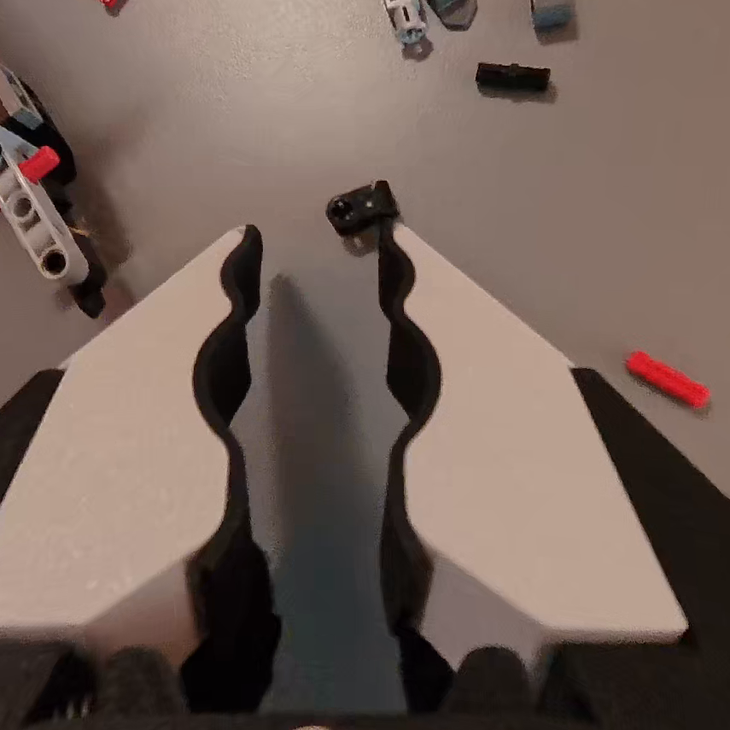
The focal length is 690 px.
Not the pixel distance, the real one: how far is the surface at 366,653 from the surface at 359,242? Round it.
4 inches

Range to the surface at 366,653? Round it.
6 inches

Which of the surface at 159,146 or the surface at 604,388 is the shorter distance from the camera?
The surface at 604,388

